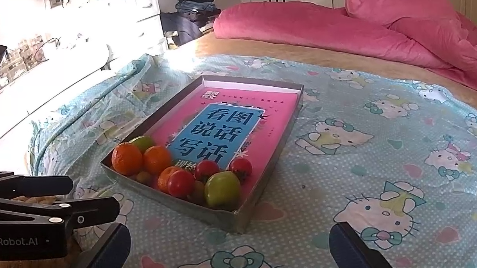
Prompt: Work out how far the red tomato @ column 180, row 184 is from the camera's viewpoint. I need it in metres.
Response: 0.248 m

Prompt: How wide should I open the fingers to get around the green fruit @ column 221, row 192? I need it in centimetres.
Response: 3.8 cm

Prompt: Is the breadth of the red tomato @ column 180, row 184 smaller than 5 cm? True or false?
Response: true

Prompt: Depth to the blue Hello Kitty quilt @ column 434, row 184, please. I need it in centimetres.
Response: 24.8 cm

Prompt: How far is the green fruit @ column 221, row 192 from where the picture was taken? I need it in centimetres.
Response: 24.2 cm

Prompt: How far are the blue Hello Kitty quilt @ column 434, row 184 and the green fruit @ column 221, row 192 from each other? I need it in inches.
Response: 11.7 in

